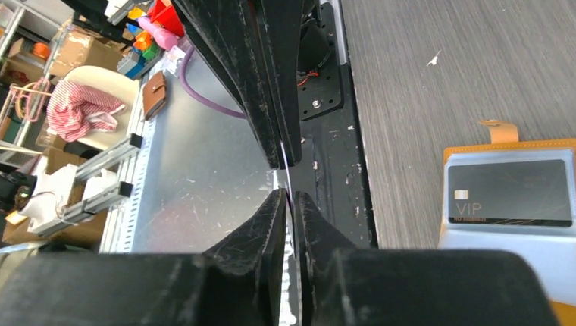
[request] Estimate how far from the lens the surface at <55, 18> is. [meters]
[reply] around 3.465 meters
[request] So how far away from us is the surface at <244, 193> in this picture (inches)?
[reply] around 18.8 inches
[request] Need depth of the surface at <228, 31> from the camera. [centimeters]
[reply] around 9.9 centimeters
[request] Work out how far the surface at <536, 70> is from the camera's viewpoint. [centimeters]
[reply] around 29.9 centimeters
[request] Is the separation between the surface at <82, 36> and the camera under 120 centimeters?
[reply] no
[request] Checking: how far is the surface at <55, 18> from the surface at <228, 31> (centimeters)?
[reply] around 441.8 centimeters
